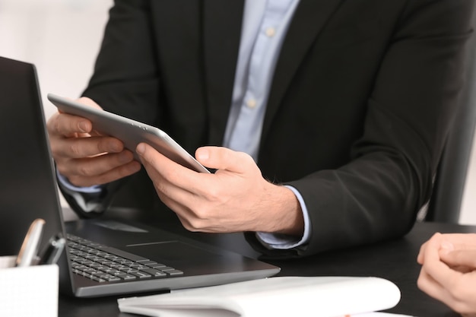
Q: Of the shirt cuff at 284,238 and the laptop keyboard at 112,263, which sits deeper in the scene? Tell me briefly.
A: Farther: the shirt cuff
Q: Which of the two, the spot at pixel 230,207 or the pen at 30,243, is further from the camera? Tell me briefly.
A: The spot at pixel 230,207, I'd say.
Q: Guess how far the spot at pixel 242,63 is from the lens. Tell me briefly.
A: About 66.8in.
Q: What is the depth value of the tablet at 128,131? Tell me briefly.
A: It's roughly 44.5in from the lens.
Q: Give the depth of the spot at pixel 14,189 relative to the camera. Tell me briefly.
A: The depth is 38.5in.
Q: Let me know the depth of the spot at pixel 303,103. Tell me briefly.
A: That's 64.7in.
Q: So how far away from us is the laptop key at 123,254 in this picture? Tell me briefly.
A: That's 44.8in.
